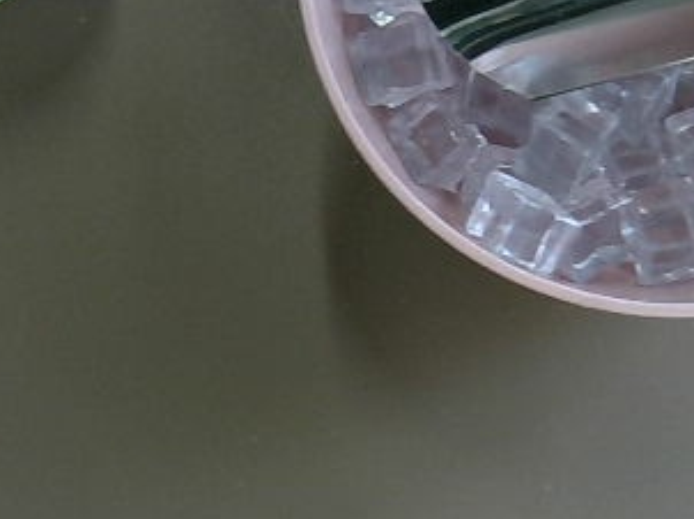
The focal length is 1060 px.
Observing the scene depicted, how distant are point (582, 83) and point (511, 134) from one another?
0.025m

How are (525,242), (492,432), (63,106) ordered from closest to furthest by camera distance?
(525,242) → (492,432) → (63,106)

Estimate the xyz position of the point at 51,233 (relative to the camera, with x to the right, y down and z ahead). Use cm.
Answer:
(-10.4, -0.9, 38.3)

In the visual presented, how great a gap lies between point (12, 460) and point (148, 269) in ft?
0.267

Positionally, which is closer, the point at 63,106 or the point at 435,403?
the point at 435,403

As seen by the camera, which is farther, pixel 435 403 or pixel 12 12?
pixel 12 12

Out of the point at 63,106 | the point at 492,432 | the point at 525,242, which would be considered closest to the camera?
the point at 525,242

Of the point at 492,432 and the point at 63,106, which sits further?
the point at 63,106

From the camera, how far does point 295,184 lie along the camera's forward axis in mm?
378

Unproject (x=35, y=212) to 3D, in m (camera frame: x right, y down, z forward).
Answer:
(-0.110, -0.016, 0.385)

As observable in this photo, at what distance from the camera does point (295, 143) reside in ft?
1.248

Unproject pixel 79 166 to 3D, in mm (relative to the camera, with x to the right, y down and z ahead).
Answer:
(-94, -32, 386)

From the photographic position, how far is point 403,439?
0.362m

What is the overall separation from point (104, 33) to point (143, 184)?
5.7cm

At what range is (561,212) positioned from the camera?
1.041ft

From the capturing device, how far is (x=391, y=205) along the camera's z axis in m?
0.375

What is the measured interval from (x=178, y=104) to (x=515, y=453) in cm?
17.1

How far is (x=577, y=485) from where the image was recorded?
0.355 m

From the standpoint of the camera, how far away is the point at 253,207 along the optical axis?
0.378 metres

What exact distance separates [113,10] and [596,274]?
19.8 centimetres

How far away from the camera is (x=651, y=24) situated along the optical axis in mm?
296

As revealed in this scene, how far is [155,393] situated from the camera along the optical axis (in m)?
0.372
